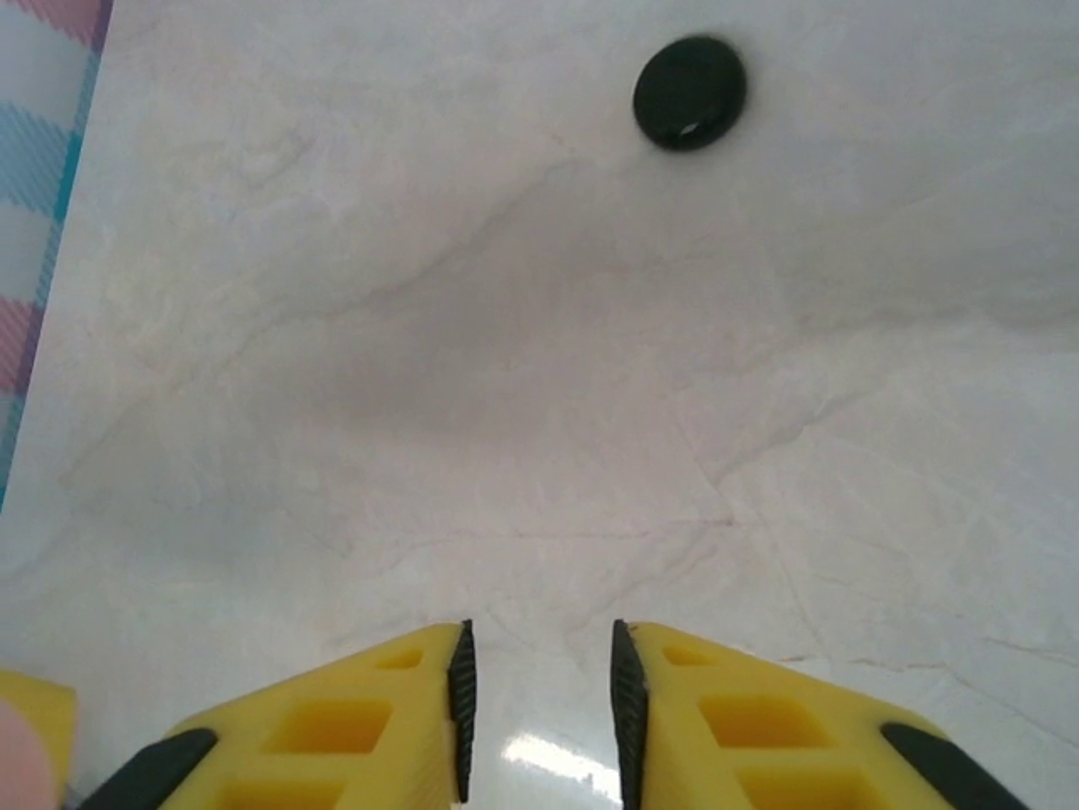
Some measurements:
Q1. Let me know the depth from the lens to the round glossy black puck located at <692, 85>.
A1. 27.5 centimeters

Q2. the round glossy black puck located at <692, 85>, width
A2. 4.7 centimeters

